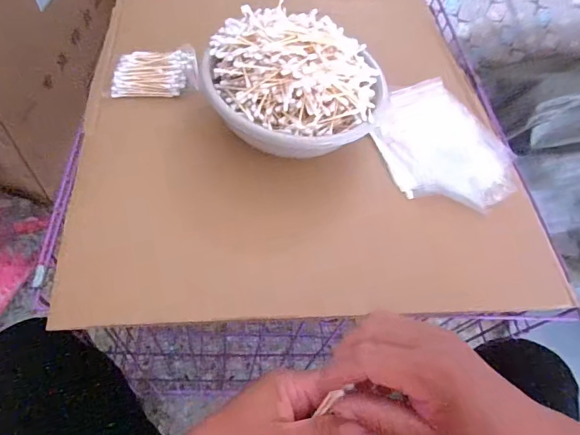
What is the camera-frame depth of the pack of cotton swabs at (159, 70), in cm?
46.9
